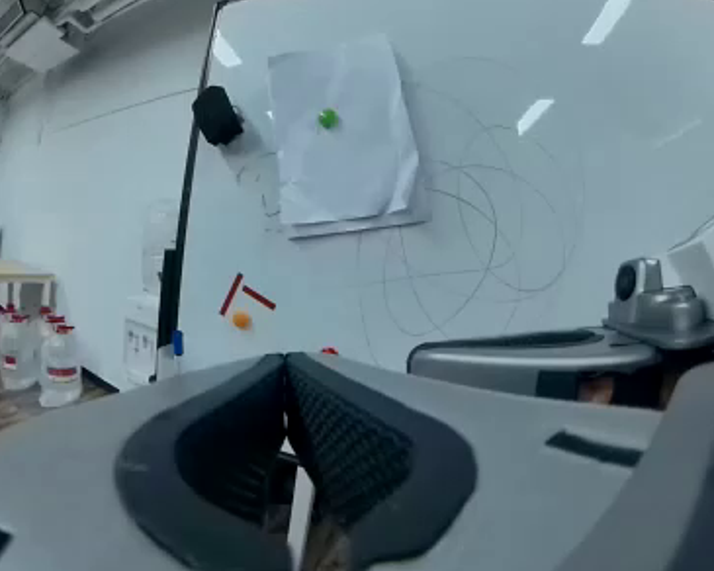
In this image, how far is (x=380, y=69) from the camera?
38.2 centimetres

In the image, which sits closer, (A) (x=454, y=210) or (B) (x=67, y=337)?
(A) (x=454, y=210)

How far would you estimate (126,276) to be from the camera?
1.524m

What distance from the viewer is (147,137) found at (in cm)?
143.9

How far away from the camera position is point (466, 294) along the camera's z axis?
0.410 meters

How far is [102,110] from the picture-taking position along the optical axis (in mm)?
1501

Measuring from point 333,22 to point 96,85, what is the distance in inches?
107.51

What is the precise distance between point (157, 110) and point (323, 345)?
199.3 cm

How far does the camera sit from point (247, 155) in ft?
1.418

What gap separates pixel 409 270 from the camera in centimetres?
41.6

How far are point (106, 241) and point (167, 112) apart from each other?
1006 millimetres

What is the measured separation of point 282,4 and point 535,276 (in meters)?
0.640

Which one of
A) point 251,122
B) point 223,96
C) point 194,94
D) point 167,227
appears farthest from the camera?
point 194,94

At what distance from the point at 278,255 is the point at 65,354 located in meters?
2.017

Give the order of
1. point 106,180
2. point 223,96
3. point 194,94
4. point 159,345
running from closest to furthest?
point 223,96 → point 159,345 → point 194,94 → point 106,180

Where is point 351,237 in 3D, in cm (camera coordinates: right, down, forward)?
(-0.7, -6.7, 42.2)

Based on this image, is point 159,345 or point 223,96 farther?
point 159,345

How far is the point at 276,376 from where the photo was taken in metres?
0.112

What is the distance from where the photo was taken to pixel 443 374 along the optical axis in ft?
0.476

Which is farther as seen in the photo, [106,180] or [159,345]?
[106,180]

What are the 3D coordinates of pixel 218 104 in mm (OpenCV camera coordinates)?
(-219, -292, 382)

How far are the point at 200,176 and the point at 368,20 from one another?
413 mm

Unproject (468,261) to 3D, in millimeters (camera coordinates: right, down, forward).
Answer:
(150, -29, 405)
